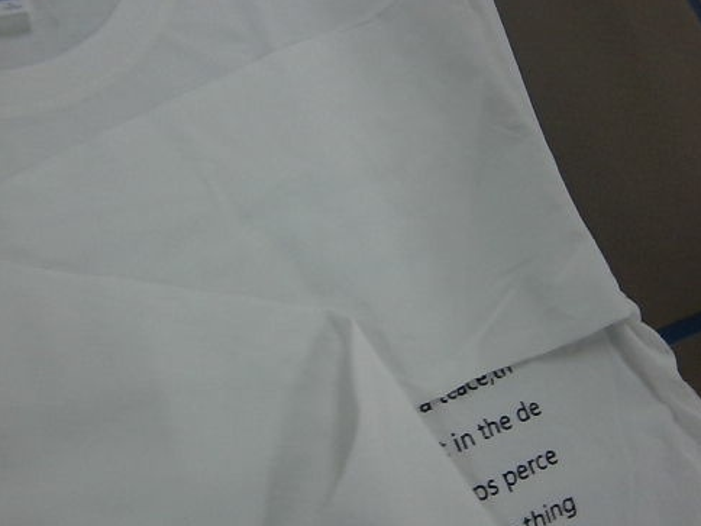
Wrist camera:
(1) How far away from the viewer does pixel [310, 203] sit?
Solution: 32.2 centimeters
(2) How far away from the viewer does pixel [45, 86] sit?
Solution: 29.9 centimeters
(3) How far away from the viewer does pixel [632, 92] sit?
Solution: 41.9 centimeters
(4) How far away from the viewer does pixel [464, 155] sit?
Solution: 36.1 centimeters
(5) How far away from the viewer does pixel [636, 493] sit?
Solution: 33.2 centimeters
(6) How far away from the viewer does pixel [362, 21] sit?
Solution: 36.8 centimeters
